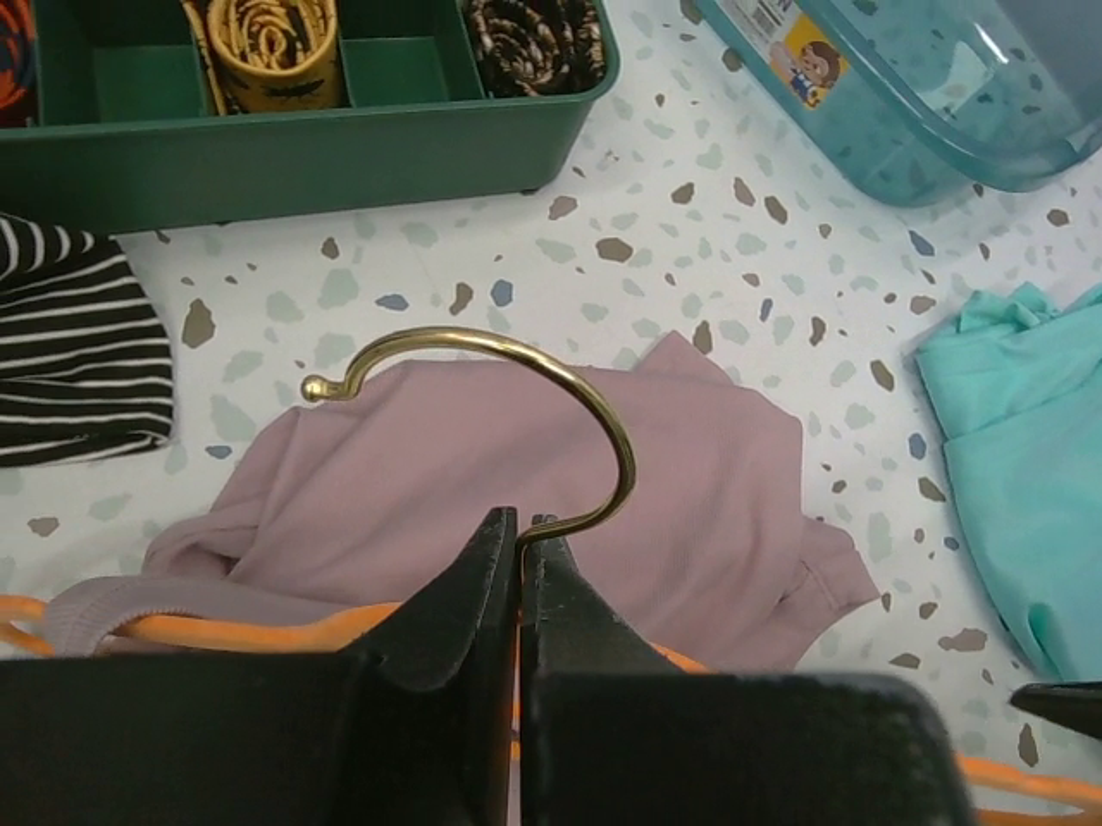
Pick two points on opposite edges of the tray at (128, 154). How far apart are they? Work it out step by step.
Actual span ~ 22.6 cm
Edge pixels: (40, 116), (586, 116)
Apparent span = 586 - 40 = 546 px
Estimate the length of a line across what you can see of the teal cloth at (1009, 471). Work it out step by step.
Actual span ~ 18.9 cm
Edge pixels: (1009, 296), (1009, 630)
Apparent span = 630 - 296 = 334 px
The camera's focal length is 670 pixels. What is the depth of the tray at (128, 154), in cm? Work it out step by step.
Depth = focal length * actual span / apparent span = 670 * 22.6 / 546 = 27.7 cm
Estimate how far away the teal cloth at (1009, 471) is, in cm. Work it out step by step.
Depth = focal length * actual span / apparent span = 670 * 18.9 / 334 = 37.9 cm
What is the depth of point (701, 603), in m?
0.306
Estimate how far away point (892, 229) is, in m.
0.428
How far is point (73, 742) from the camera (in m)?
0.030
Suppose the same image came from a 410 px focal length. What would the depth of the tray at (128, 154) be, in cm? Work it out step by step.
Depth = focal length * actual span / apparent span = 410 * 22.6 / 546 = 17.0 cm
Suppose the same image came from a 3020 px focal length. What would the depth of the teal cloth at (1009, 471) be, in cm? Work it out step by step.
Depth = focal length * actual span / apparent span = 3020 * 18.9 / 334 = 170.9 cm
